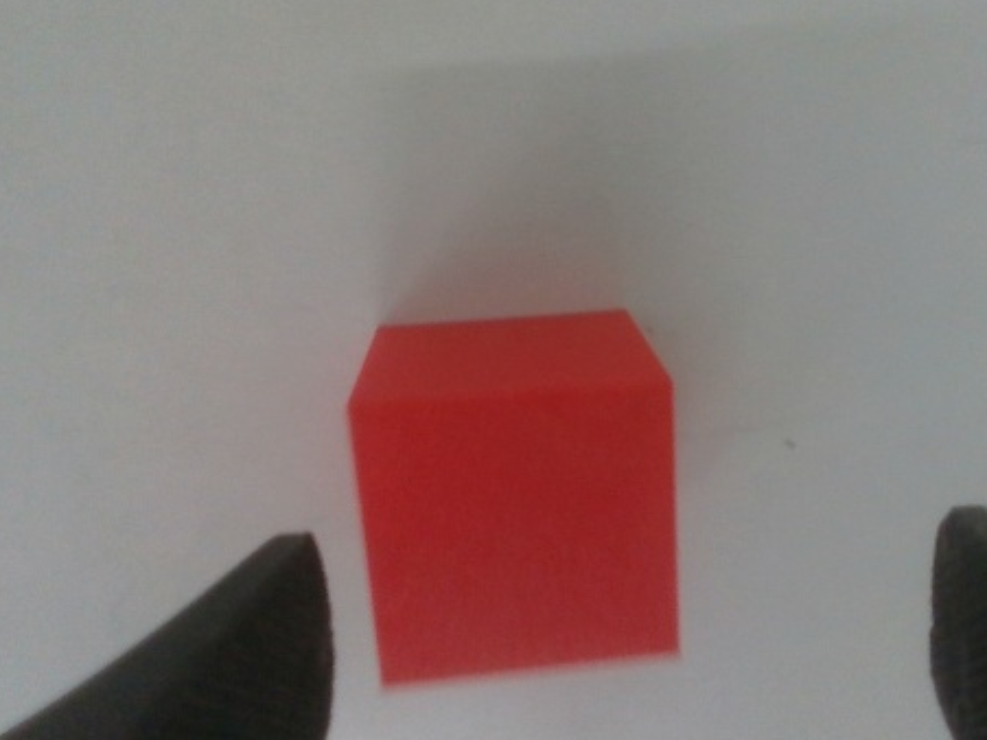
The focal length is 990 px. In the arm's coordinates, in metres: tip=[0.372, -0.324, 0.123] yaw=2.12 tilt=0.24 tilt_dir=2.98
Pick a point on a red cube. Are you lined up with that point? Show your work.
Red cube: pixel (513, 408)
Where the gripper would land: (613, 507)
Error right in the image ≈ -0.013 m
Error up in the image ≈ 0.017 m
Image right, in the arm's axes = (cos(yaw), sin(yaw)) = (cos(2.12), sin(2.12)) = (-0.522, 0.853)
Image up, in the arm's axes = (-sin(yaw), cos(yaw)) = (-0.853, -0.522)
Move = error right × image right + error up × image up = -0.013 × (-0.522, 0.853) + 0.017 × (-0.853, -0.522) = (-0.008, -0.020) m
New position = tip + move = (0.372, -0.324) + (-0.008, -0.020) = (0.364, -0.344) m
Length of the move = √((-0.008)² + (-0.020)²) = 0.022 m
Lined up (within 0.02 m)? 0.022 ≥ 0.02, so no
